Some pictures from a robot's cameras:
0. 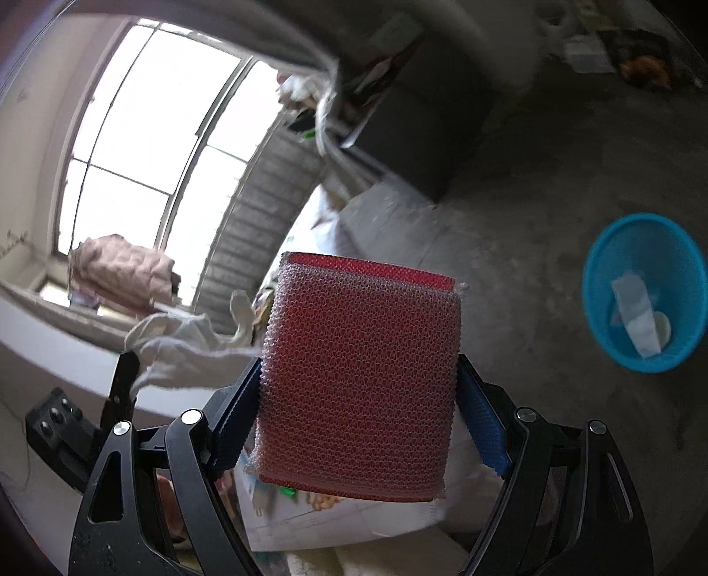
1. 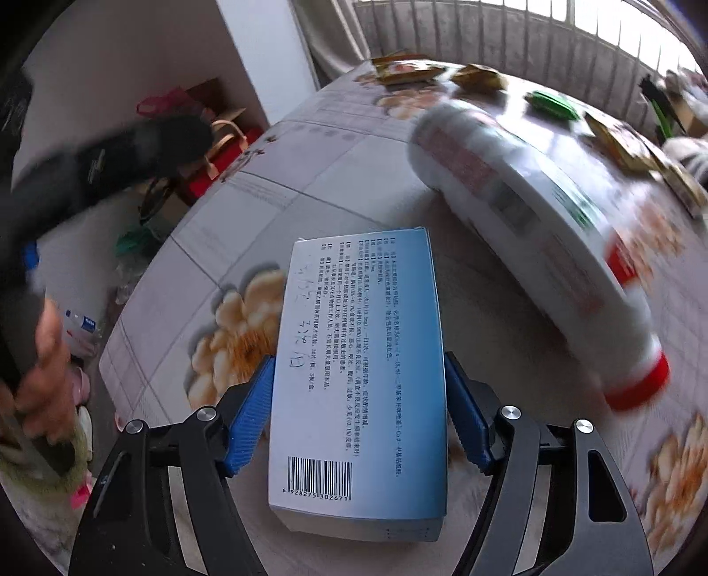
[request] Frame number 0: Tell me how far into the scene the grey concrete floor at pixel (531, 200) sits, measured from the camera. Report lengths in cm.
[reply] 65.0 cm
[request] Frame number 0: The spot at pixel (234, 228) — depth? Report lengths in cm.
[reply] 206.5 cm
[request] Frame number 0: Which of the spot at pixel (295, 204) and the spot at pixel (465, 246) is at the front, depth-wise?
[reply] the spot at pixel (465, 246)
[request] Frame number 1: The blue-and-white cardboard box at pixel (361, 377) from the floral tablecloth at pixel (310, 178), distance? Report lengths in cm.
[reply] 14.3 cm
